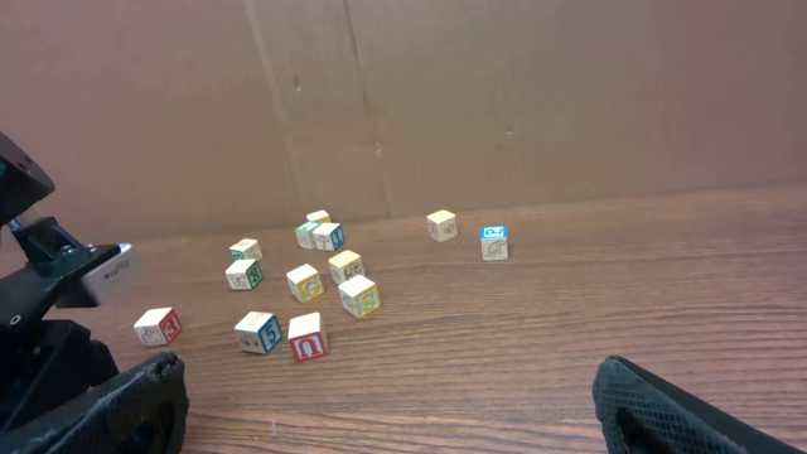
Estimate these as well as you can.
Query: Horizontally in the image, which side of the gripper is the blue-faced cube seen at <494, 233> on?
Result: right
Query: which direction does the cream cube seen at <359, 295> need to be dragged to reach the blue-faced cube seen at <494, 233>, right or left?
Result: right
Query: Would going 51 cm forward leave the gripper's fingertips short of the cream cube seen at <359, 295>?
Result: no
